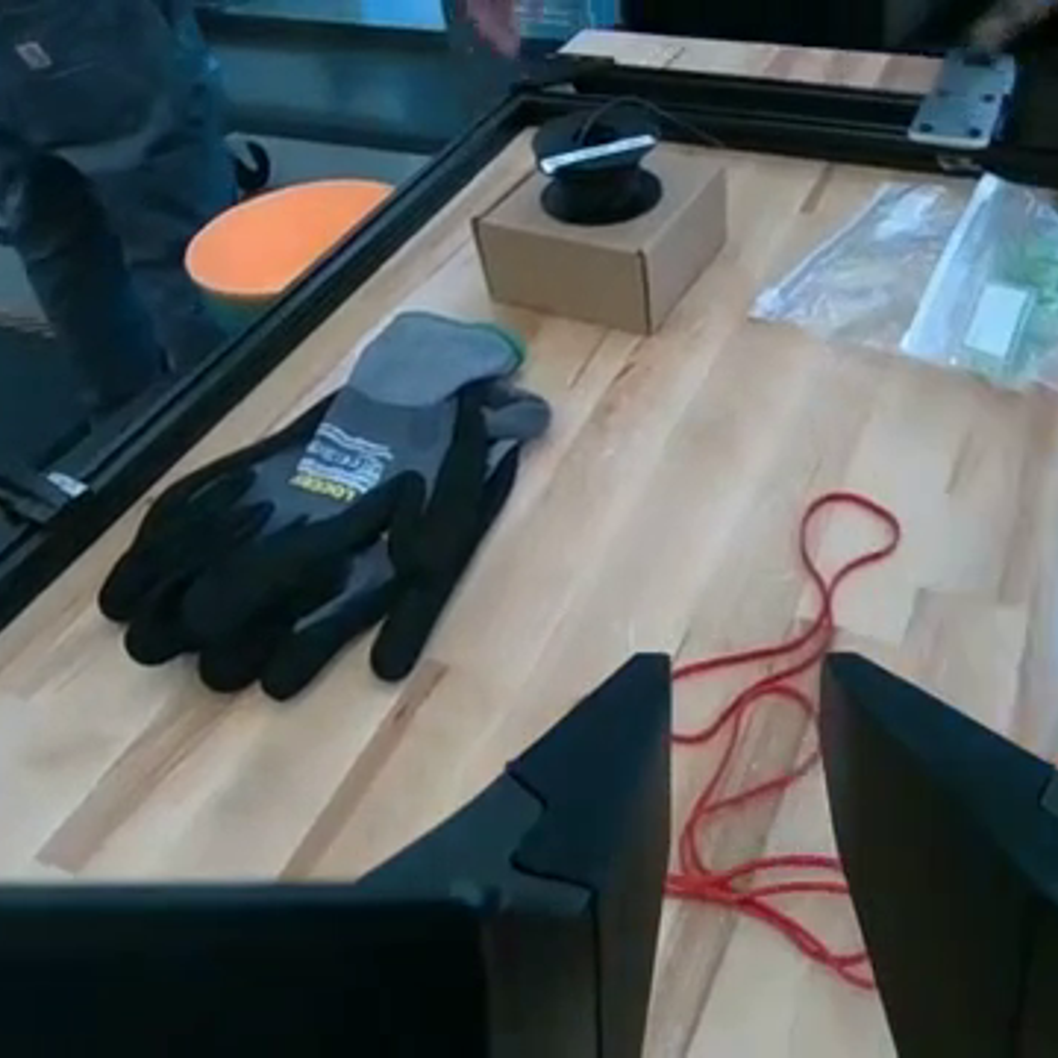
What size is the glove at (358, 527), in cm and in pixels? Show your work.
Actual size ≈ 19.1 cm
Opposite edges: (193, 651), (535, 396)
Apparent size = sqrt((535 - 193)^2 + (651 - 396)^2) = 427 px
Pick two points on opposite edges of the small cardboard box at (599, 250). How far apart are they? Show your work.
Actual size ≈ 14.1 cm
Opposite edges: (485, 274), (724, 225)
Apparent size = sqrt((724 - 485)^2 + (274 - 225)^2) = 244 px
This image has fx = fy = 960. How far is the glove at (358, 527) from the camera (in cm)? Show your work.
Distance from the camera = focal length * actual size / apparent size = 960 * 19.1 / 427 = 42.9 cm
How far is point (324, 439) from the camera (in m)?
0.447
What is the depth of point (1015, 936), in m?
0.061
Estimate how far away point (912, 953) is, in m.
0.079
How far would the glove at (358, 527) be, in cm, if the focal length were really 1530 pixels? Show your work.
Distance from the camera = focal length * actual size / apparent size = 1530 * 19.1 / 427 = 68.4 cm
